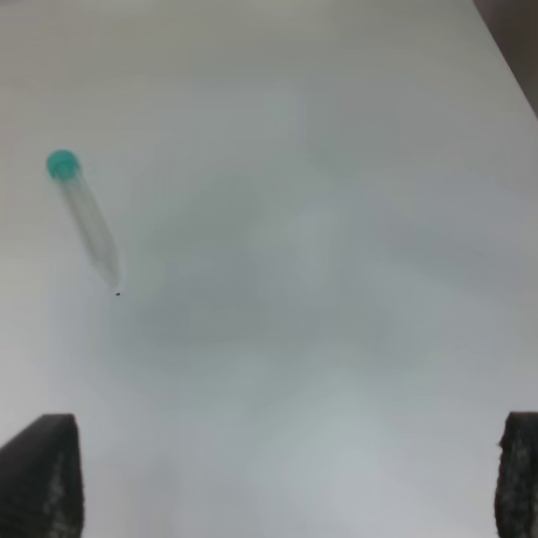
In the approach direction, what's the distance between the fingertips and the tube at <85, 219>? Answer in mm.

about 365 mm

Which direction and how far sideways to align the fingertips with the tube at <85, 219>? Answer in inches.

left 4.9 in

